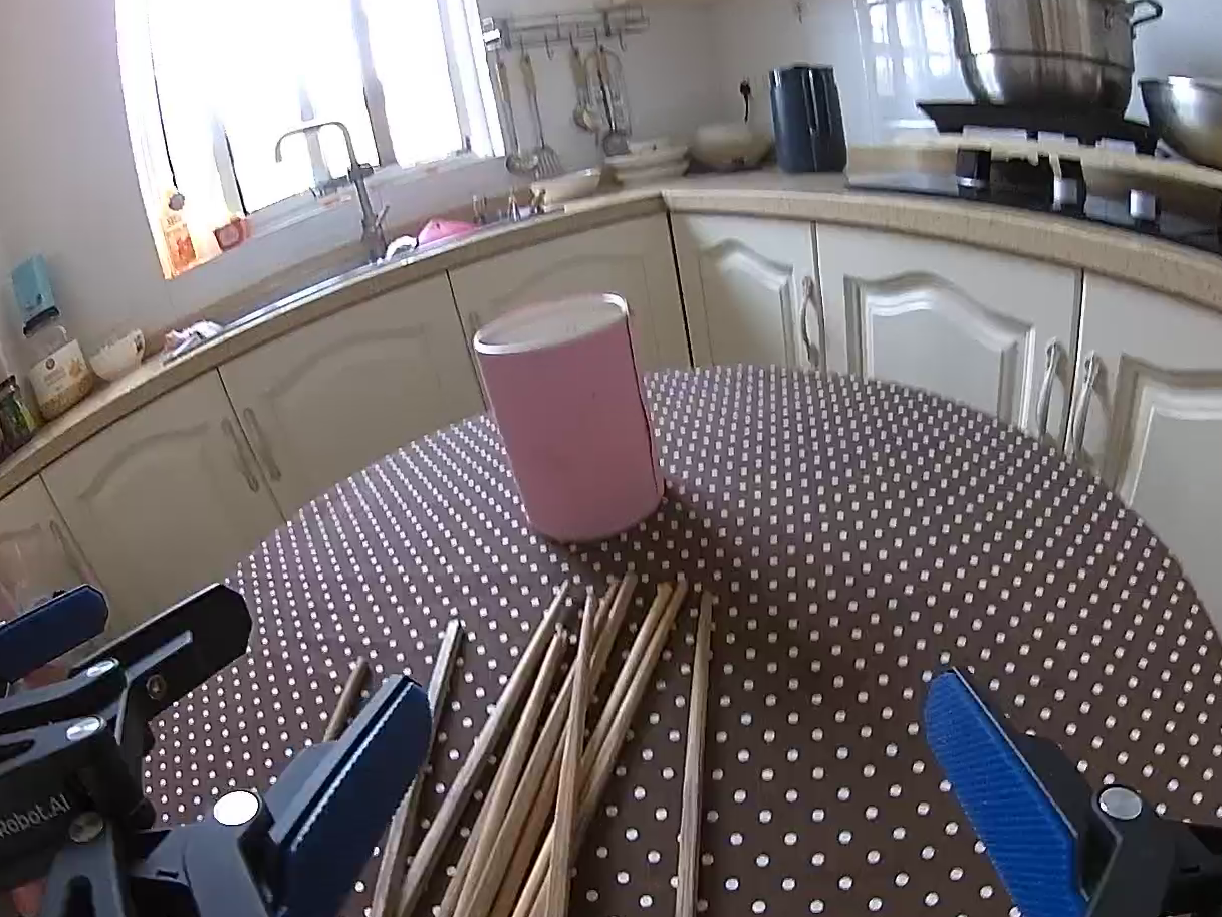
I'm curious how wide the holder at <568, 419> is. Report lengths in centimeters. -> 7.7cm.
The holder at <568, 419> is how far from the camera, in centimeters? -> 29.5cm.
